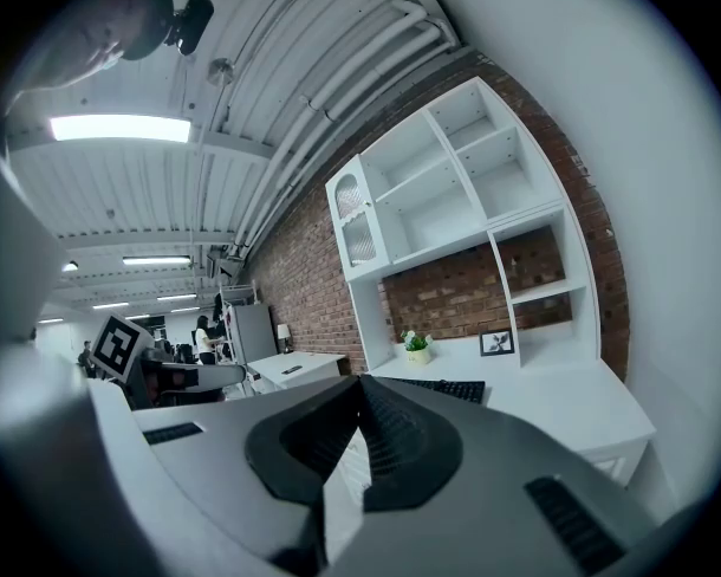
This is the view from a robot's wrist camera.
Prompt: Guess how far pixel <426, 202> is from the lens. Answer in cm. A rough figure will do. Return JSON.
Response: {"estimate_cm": 89}

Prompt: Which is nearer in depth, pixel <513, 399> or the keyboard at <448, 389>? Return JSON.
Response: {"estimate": "pixel <513, 399>"}

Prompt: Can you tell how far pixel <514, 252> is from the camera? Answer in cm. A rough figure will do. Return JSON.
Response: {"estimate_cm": 67}

